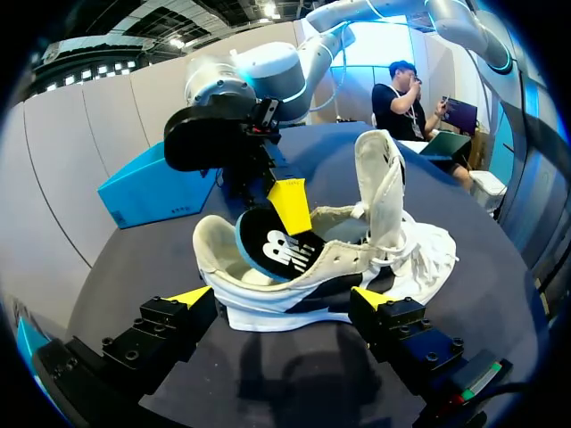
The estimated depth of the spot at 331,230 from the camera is 166 mm.
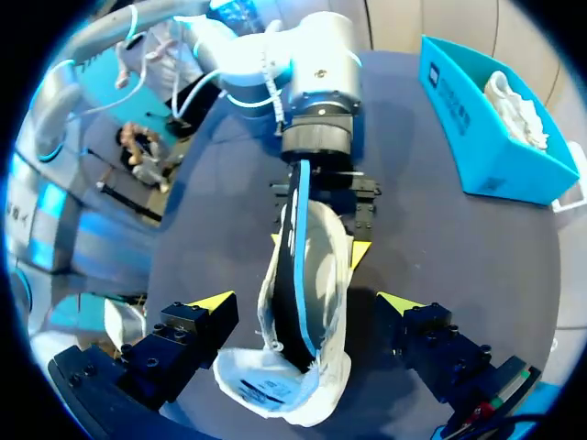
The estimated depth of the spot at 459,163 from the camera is 238 mm.
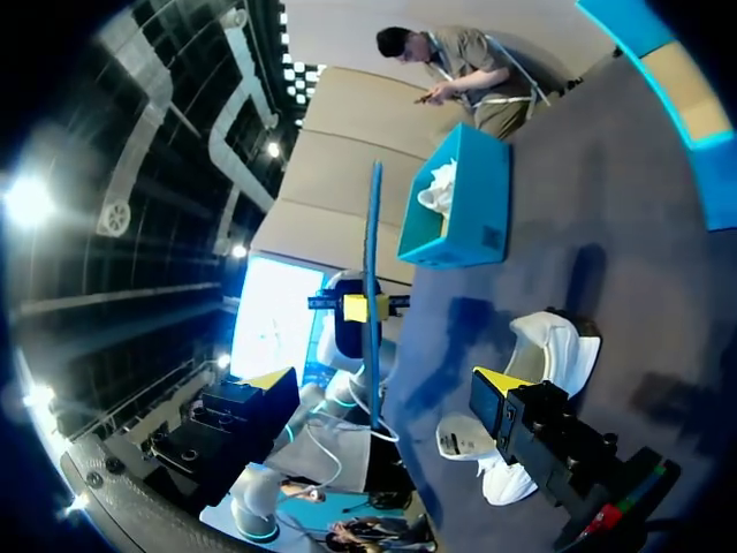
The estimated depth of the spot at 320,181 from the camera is 2242 mm.
